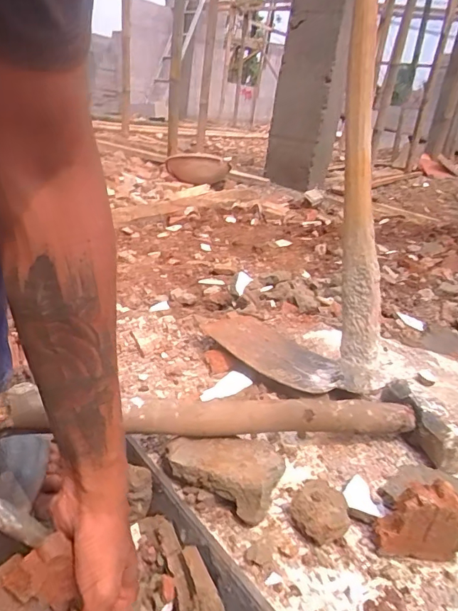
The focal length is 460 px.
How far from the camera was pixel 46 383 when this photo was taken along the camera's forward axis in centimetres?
34.4

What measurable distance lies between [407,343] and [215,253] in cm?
72.5

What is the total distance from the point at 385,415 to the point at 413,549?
0.162m

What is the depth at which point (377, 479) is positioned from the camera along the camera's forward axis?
53.6 cm

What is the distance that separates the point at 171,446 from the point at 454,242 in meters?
1.508

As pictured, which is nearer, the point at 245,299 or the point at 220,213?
the point at 245,299

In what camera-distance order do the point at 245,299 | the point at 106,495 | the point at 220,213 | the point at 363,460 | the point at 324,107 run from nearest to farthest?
the point at 106,495, the point at 363,460, the point at 245,299, the point at 220,213, the point at 324,107

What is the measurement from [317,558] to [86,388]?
26.5 cm

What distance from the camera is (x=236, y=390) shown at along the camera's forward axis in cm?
61.4

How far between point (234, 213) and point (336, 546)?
5.823 feet

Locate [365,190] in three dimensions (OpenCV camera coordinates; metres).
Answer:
(0.189, -0.161, 0.631)

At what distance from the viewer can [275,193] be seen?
2.678 m

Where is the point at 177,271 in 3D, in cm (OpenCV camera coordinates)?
(-13.8, -9.3, 120.9)

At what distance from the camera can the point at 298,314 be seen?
1.015m

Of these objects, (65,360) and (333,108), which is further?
(333,108)

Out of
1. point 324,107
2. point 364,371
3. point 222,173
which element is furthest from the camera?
point 222,173

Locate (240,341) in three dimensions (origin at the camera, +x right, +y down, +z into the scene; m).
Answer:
(0.018, 0.056, 0.747)

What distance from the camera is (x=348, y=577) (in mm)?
418

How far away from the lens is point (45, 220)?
295mm

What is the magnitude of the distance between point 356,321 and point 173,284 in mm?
584

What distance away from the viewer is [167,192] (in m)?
2.252

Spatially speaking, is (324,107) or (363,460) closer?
(363,460)

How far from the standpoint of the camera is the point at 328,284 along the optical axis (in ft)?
3.725
